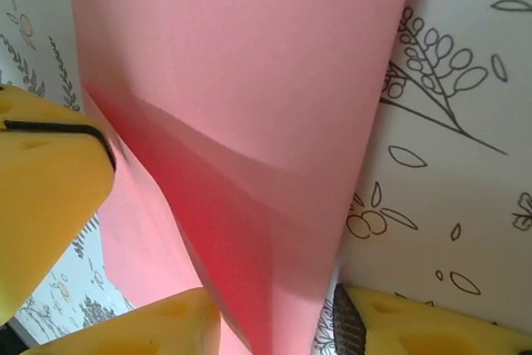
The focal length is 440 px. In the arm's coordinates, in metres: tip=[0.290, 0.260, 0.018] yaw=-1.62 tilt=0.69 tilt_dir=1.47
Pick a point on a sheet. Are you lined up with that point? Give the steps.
Sheet: at (249, 39)
Going straight down, the gripper lands at: (297, 289)
Error right in the picture ~ -0.010 m
Error up in the picture ~ 0.055 m
Picture right, in the arm's axes = (cos(yaw), sin(yaw)) = (cos(-1.62), sin(-1.62)) = (-0.049, -0.999)
Picture up, in the arm's axes = (-sin(yaw), cos(yaw)) = (0.999, -0.049)
Move = error right * picture right + error up * picture up = -0.010 * (-0.049, -0.999) + 0.055 * (0.999, -0.049) = (0.055, 0.007) m
Target = tip + move = (0.290, 0.260) + (0.055, 0.007) = (0.345, 0.267) m
Distance to move = sqrt(0.055**2 + 0.007**2) = 0.055 m
Lined up (within 0.02 m)? 0.055 >= 0.02, so no
